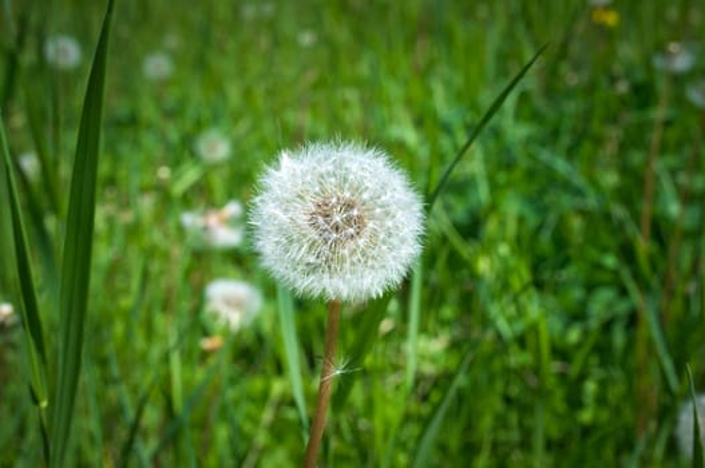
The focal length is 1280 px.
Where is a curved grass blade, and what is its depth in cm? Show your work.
Pixel: (480, 127)
Endpoints: (427, 210), (543, 44)
Size in the image = √((543 - 427)² + (210 - 44)²) = 203 px
Physical size ≈ 5.1 cm
Depth = focal length × physical size / size in the image = 1280 × 5.1 / 203 = 32.2 cm
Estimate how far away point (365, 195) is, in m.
0.350
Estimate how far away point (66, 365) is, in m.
0.331
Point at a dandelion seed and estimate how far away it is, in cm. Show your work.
Pixel: (337, 222)
Endpoints: (254, 199), (420, 245)
Size in the image = √((420 - 254)² + (245 - 199)²) = 172 px
Physical size ≈ 4.7 cm
Depth = focal length × physical size / size in the image = 1280 × 4.7 / 172 = 35.0 cm
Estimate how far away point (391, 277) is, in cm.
34.0
